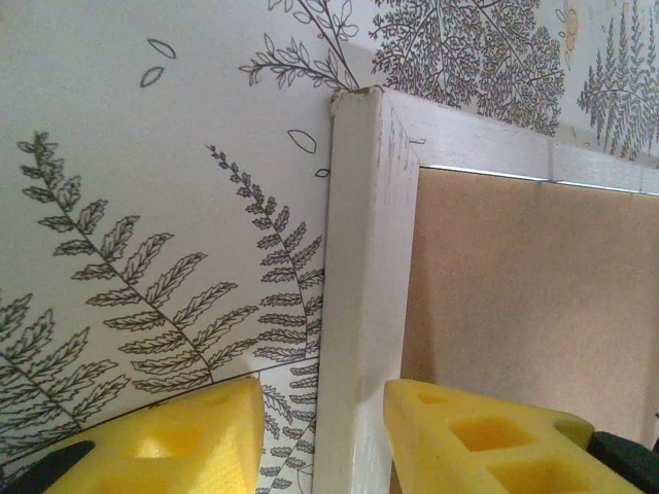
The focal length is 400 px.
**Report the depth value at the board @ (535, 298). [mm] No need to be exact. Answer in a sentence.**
I'd estimate 179 millimetres.

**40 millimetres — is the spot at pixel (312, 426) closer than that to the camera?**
no

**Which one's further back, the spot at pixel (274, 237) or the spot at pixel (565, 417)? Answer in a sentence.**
The spot at pixel (274, 237) is further away.

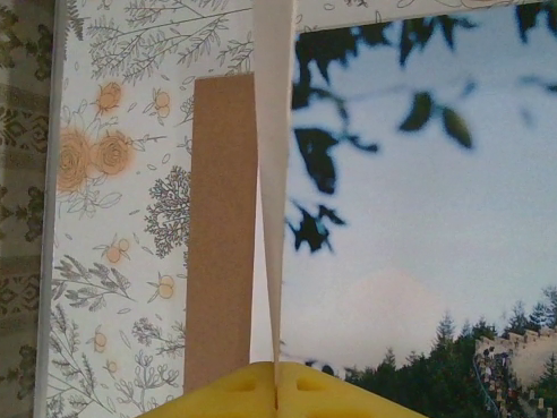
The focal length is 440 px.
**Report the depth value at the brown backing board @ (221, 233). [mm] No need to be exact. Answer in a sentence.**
I'd estimate 261 millimetres.

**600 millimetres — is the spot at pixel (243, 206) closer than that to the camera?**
yes

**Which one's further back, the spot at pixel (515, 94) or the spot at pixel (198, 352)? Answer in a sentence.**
The spot at pixel (198, 352) is further away.

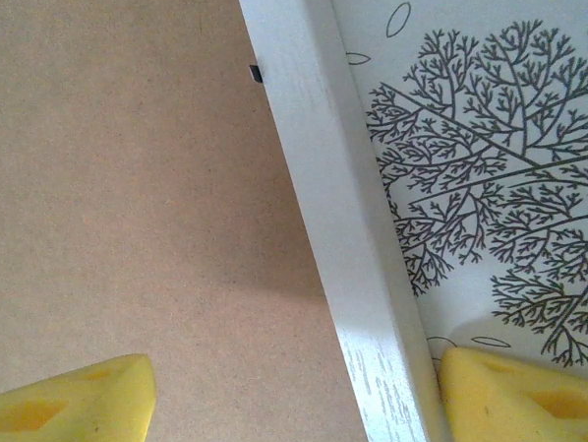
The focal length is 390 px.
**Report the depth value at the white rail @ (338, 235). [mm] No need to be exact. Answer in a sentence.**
I'd estimate 89 millimetres.

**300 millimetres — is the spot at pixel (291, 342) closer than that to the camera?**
yes

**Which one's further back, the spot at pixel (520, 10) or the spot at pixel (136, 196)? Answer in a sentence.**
The spot at pixel (136, 196) is further away.

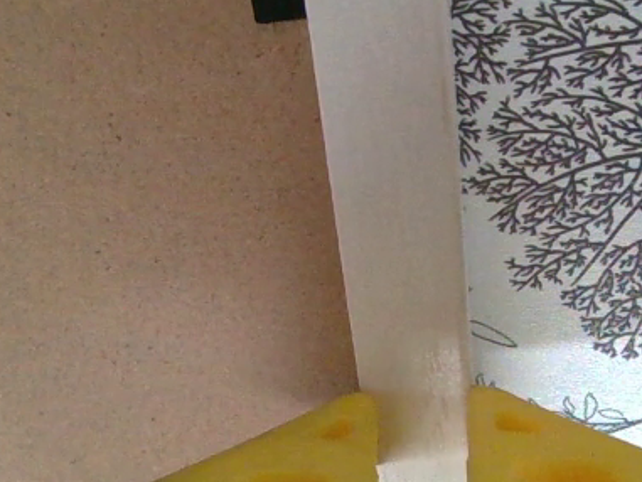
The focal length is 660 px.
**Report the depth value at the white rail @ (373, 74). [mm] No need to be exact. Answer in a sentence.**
I'd estimate 79 millimetres.

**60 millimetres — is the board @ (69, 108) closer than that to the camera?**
no

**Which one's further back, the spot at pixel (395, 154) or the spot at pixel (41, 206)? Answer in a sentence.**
The spot at pixel (41, 206) is further away.

